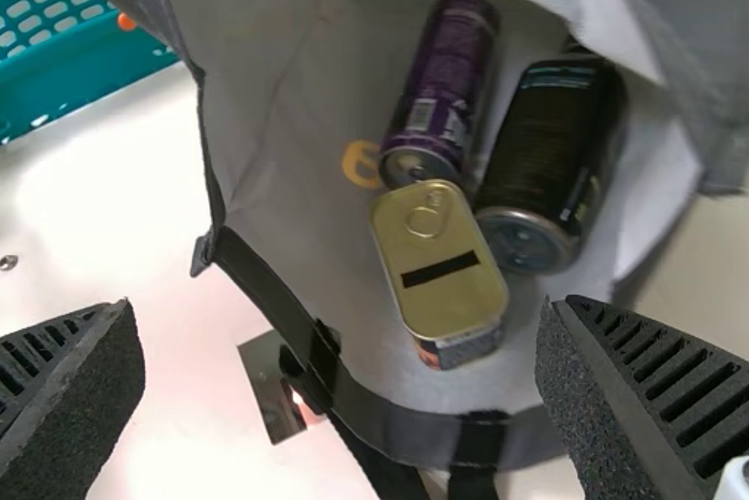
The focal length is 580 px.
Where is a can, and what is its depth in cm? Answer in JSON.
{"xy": [446, 279], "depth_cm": 30.5}
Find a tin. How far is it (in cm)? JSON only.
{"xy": [560, 140], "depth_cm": 31.5}
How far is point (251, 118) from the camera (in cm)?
25.3
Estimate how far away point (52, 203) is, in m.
0.462
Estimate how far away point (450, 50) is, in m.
0.382
